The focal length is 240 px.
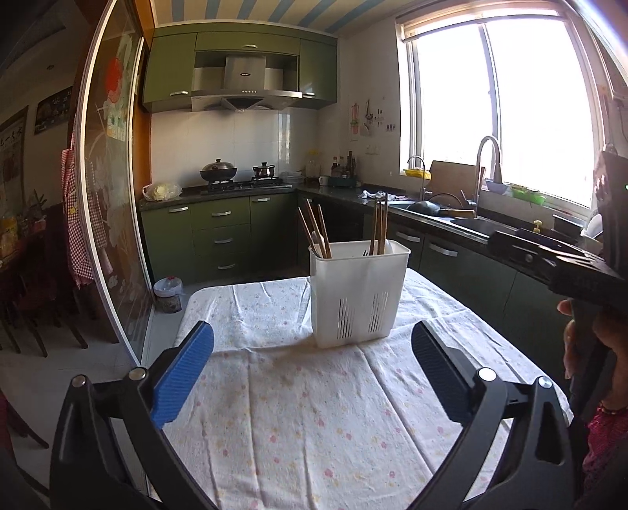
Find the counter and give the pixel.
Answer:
[353, 197]

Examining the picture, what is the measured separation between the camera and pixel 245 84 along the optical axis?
1.61m

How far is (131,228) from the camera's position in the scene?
128.5 cm

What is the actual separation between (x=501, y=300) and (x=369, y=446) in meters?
0.65

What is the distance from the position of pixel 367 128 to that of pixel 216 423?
2.09m

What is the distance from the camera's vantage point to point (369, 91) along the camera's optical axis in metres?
1.63

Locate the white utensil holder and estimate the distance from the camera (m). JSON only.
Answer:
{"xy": [359, 292], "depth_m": 0.333}

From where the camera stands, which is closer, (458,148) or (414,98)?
(458,148)

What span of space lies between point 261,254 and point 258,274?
0.19 metres

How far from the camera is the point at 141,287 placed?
4.457ft

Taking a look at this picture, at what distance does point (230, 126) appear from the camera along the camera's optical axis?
196.4cm

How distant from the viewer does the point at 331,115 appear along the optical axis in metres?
2.09

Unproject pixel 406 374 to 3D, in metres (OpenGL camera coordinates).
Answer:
(0.138, -0.172, -0.304)

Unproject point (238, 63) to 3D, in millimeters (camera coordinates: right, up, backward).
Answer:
(-624, 1654, -1499)

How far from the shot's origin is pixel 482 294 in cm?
64.9

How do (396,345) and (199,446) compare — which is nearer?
(199,446)

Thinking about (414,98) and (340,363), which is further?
(414,98)

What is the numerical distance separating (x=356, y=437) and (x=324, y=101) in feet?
7.82

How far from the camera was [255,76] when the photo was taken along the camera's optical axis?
1611 millimetres
